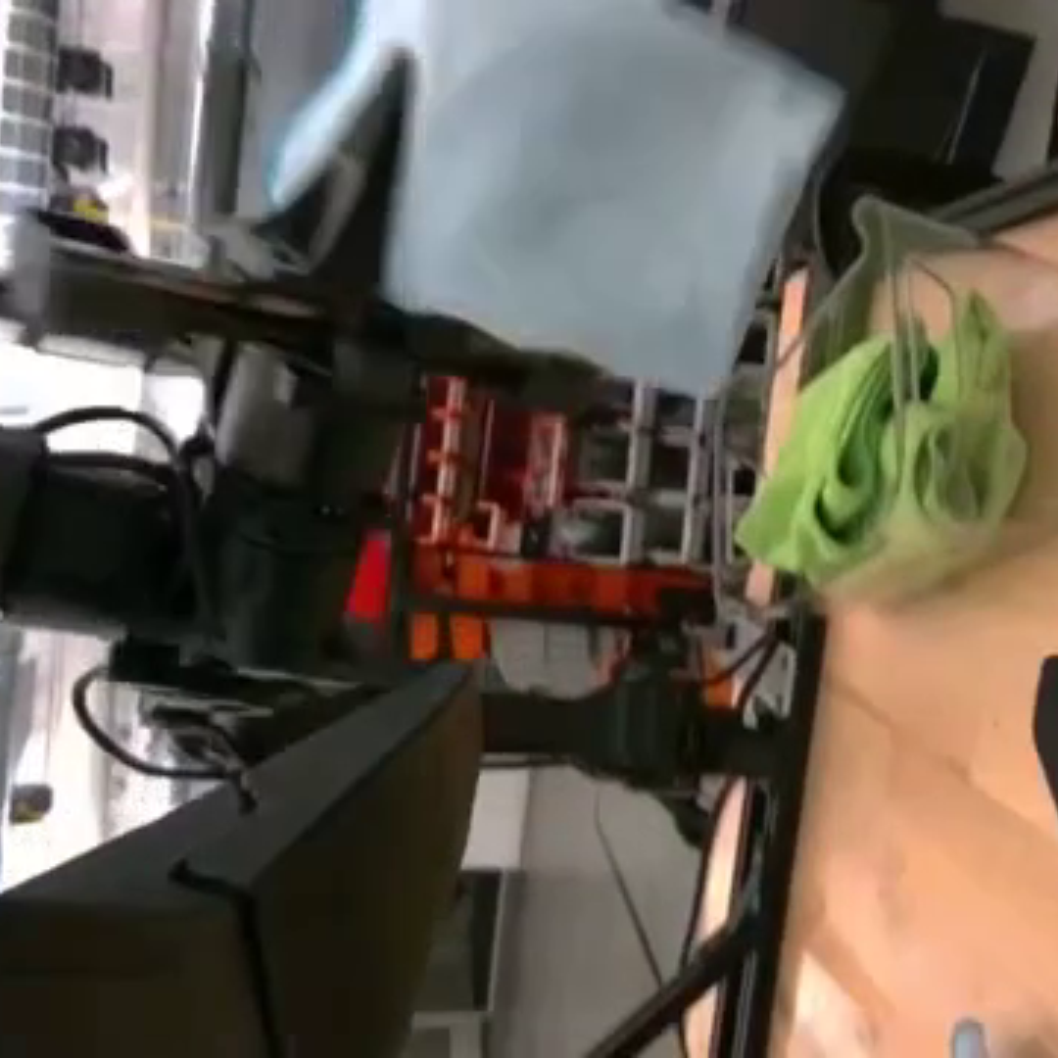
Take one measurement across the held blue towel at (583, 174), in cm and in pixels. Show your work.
True size: about 14.3 cm
Opposite edges: (339, 64), (771, 258)
Size in the image = sqrt((771 - 339)^2 + (258 - 64)^2) = 474 px
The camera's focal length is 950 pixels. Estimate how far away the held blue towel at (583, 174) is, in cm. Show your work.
Depth = focal length * true size / size in the image = 950 * 14.3 / 474 = 28.7 cm
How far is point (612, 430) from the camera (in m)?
2.352
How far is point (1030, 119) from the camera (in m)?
2.010
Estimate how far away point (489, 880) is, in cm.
590.5
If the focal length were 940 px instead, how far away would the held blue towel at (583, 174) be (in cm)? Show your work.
Depth = focal length * true size / size in the image = 940 * 14.3 / 474 = 28.4 cm
